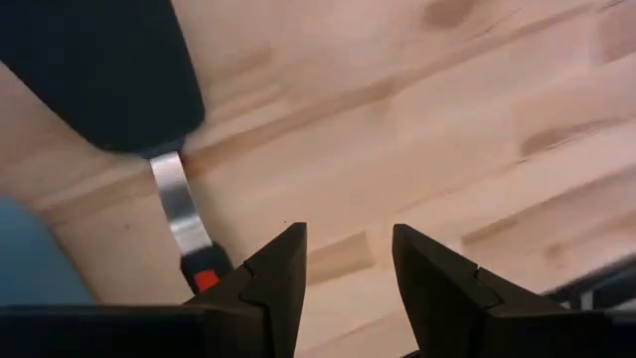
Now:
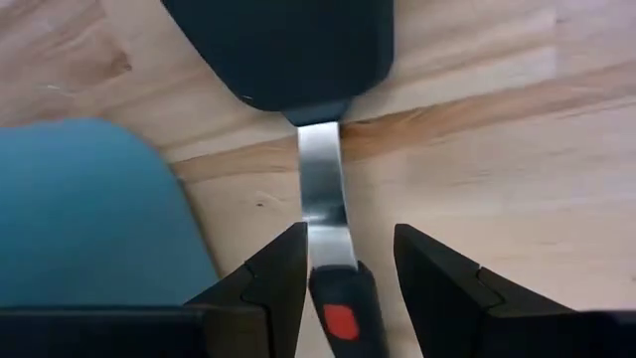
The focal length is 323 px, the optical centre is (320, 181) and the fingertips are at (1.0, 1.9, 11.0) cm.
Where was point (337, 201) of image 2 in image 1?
[190, 206]
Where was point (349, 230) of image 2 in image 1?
[202, 223]
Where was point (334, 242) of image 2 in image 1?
[194, 233]
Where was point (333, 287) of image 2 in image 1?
[198, 262]
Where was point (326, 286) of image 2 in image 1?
[193, 262]
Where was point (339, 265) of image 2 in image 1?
[201, 247]
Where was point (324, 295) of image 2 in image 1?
[192, 268]
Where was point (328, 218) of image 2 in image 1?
[187, 218]
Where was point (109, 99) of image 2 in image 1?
out of view
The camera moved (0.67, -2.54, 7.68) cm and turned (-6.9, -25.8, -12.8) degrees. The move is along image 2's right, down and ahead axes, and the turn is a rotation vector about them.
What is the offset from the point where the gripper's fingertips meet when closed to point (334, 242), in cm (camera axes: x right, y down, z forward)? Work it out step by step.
Match in image 1: (194, 233)
Lens distortion: small
Corrected for the turn = (194, 233) rotated by (6.9, 25.8, 12.8) degrees = (341, 180)
Parallax in y = 180 − 242 = -62 px
Pixels from centre = 180 − 181 = -1 px
Depth = (focal length × move down − pixels from centre × move ahead) / parallax = (323 × (-2.54) − (-1) × 7.68) / (-62) = (-820.42 − (-7.68)) / (-62) = -812.74 / (-62) = 13.1 cm
Right of the camera = (x − centre x) × depth / focal length = (334 − 320) × 13.1 / 323 = 0.6 cm
Down from the camera = (y − centre y) × depth / focal length = (242 − 181) × 13.1 / 323 = 2.5 cm
Offset = (right, down, depth) − fingertips = (0.6, 2.5, 13.1) − (1.0, 1.9, 11.0) = (-0.4, 0.6, 2.1) cm
Would the fingertips close on that exact spot? no
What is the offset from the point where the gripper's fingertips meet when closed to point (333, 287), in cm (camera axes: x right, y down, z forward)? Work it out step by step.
Match in image 1: (198, 262)
Lens distortion: small
Corrected for the turn = (198, 262) rotated by (6.9, 25.8, 12.8) degrees = (339, 206)
Parallax in y = 206 − 287 = -81 px
Pixels from centre = 206 − 181 = 25 px
Depth = (focal length × move down − pixels from centre × move ahead) / parallax = (323 × (-2.54) − 25 × 7.68) / (-81) = (-820.42 − 192) / (-81) = -1012.42 / (-81) = 12.5 cm
Right of the camera = (x − centre x) × depth / focal length = (333 − 320) × 12.5 / 323 = 0.5 cm
Down from the camera = (y − centre y) × depth / focal length = (287 − 181) × 12.5 / 323 = 4.1 cm
Offset = (right, down, depth) − fingertips = (0.5, 4.1, 12.5) − (1.0, 1.9, 11.0) = (-0.5, 2.2, 1.5) cm
Would the fingertips close on that exact spot? no
